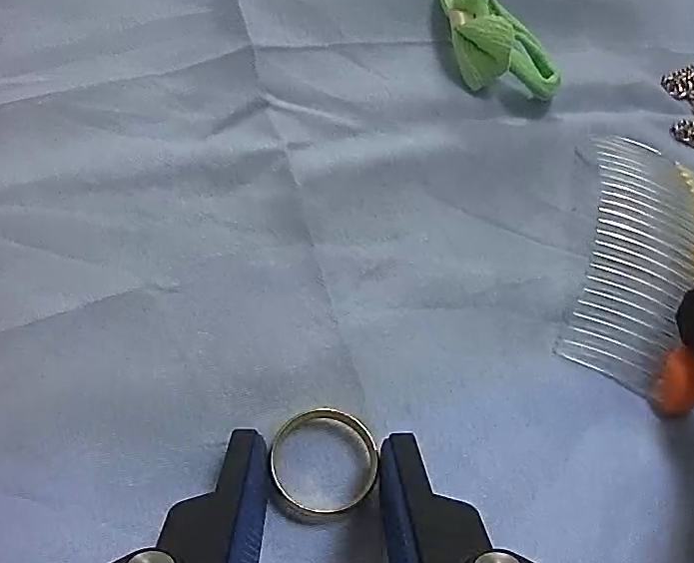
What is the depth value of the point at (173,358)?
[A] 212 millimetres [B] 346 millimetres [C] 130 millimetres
C
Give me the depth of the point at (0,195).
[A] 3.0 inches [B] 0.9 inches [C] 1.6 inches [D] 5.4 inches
D
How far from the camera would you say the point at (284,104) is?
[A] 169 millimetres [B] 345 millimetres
A
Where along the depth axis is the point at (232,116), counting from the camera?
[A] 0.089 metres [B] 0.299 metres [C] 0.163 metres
C
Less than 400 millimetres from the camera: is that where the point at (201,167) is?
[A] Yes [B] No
A
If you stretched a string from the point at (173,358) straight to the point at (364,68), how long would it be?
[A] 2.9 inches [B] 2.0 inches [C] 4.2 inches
C
